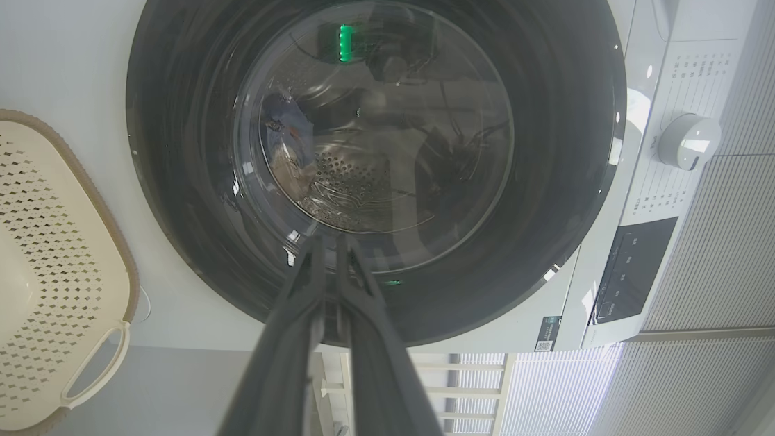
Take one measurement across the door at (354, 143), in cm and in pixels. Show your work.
Actual size ≈ 44.6 cm
Edges: (130, 143), (610, 143)
Size in pixels = 610 - 130 = 480 px
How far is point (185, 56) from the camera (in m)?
0.304
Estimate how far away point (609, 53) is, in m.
0.262
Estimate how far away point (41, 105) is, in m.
0.367
